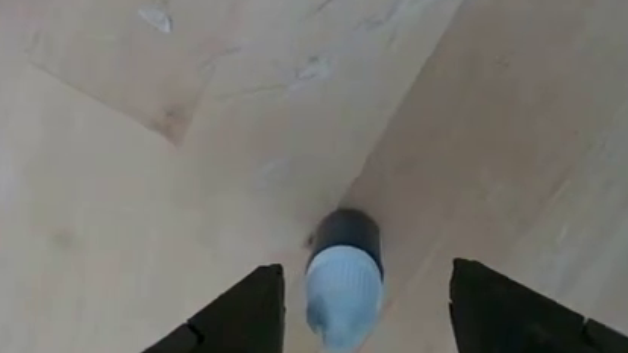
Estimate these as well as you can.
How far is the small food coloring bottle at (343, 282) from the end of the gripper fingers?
0.9cm.

